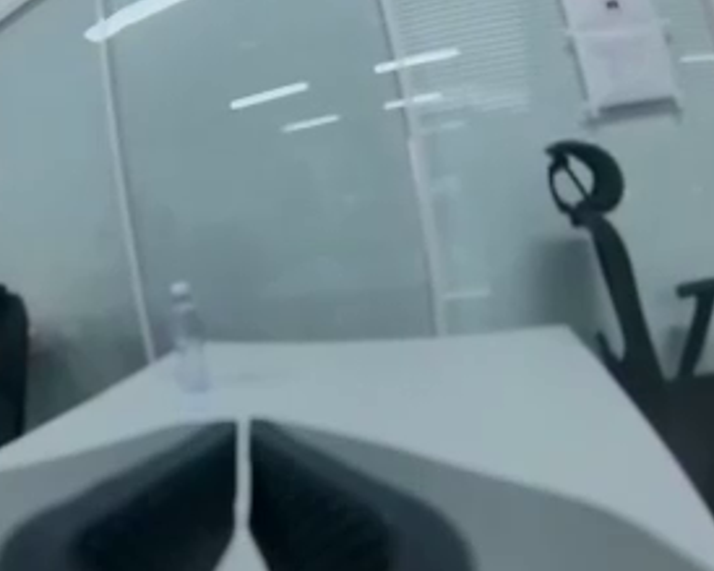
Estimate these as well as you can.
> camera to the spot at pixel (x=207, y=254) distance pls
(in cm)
129.2 cm
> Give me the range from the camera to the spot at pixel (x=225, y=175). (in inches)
48.2 in
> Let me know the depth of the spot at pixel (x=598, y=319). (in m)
1.168 m
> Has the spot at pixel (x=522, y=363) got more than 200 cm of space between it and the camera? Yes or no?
no
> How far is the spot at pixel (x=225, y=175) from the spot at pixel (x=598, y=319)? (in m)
1.256 m
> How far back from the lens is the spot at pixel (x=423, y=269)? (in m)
1.206 m
